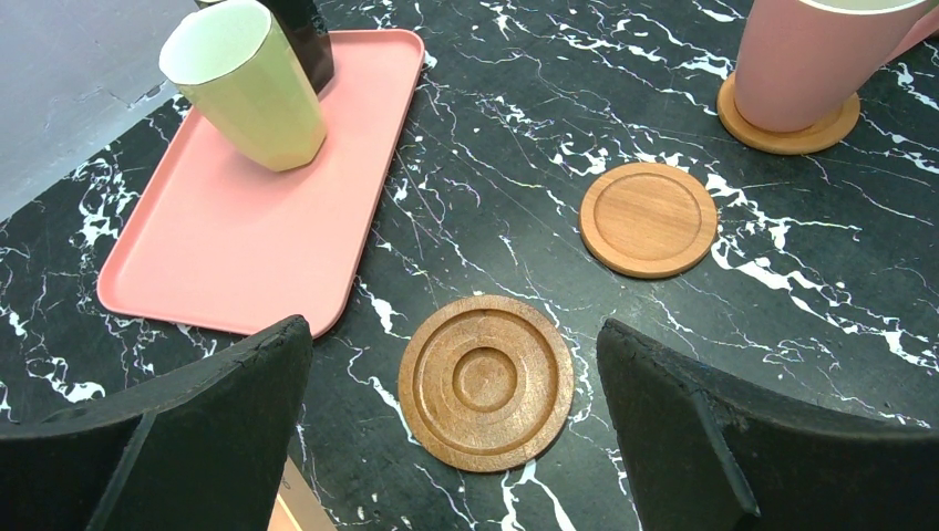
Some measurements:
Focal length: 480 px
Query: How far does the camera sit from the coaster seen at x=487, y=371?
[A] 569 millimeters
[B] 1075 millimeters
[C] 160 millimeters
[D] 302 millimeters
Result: D
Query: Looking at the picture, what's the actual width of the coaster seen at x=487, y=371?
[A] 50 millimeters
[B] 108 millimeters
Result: B
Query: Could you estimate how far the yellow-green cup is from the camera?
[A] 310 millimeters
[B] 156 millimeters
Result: A
